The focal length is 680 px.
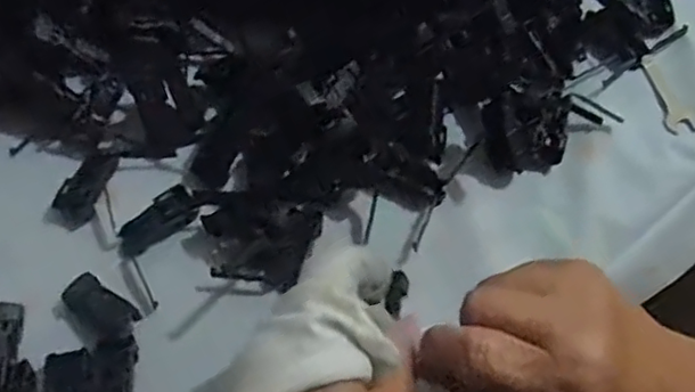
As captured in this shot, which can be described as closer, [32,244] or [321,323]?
[321,323]

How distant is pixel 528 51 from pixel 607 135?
73 millimetres

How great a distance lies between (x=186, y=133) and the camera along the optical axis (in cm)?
43.1

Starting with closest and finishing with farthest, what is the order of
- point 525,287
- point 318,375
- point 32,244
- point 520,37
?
point 318,375
point 525,287
point 32,244
point 520,37

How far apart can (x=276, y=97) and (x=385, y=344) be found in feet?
0.69

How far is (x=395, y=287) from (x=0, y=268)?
0.753 ft

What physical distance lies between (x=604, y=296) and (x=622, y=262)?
0.11m

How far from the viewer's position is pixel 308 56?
0.43m

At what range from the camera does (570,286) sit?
285 mm

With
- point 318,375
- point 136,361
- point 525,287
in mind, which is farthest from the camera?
point 136,361

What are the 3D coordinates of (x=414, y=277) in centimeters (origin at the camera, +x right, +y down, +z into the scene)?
(3.8, 4.6, 38.5)

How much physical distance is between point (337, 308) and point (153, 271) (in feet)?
0.52

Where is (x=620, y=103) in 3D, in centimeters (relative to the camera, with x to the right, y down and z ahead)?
(17.6, -6.0, 44.3)

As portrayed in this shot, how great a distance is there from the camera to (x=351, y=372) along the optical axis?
0.848 ft

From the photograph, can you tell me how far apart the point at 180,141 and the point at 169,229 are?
0.06 meters

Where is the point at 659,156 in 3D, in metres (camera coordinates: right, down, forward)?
(0.192, -0.024, 0.422)

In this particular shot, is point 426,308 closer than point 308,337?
No

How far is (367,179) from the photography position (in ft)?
1.35

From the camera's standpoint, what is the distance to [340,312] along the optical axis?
0.26 metres

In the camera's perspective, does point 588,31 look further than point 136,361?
Yes

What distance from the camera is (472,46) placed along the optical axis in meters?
0.42

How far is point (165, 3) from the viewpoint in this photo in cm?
42.6

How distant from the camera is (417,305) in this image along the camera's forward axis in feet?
1.24
